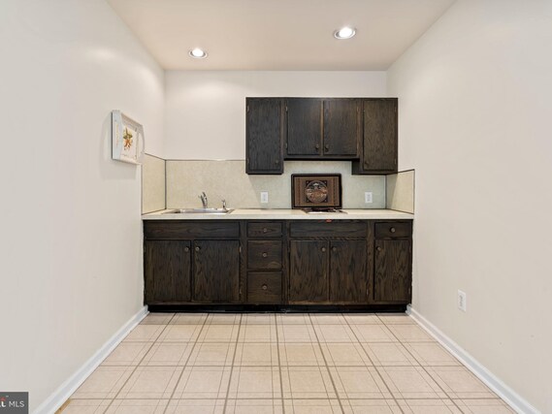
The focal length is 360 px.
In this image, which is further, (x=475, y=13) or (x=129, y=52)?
(x=129, y=52)

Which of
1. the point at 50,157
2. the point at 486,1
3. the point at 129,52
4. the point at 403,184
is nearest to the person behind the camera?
the point at 50,157

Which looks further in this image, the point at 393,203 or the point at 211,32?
the point at 393,203

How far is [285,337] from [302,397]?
0.75 m

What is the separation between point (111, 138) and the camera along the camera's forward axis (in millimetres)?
2385

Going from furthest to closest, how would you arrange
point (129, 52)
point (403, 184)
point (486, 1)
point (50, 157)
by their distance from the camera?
point (403, 184) → point (129, 52) → point (486, 1) → point (50, 157)

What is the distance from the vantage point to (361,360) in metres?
2.32

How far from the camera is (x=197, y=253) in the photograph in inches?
121

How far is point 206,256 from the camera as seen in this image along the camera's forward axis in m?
3.09

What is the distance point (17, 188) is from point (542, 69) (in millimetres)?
2384

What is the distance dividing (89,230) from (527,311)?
7.84 ft

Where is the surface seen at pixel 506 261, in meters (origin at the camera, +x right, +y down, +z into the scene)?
(1.22, 0.29, 1.89)

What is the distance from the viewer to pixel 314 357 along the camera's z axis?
2353mm

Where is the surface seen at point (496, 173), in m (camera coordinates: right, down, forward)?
(1.22, -0.19, 1.98)

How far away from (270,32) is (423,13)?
113 cm

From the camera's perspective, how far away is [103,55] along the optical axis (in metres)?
2.28

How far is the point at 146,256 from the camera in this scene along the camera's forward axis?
10.1ft

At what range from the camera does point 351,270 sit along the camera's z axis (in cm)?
314

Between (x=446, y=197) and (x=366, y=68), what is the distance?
179 cm

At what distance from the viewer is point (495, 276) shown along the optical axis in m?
1.99

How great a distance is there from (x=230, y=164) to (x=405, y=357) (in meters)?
2.40

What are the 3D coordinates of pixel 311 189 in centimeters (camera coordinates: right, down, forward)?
(38, -18, 376)

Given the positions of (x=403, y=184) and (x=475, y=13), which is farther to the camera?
(x=403, y=184)
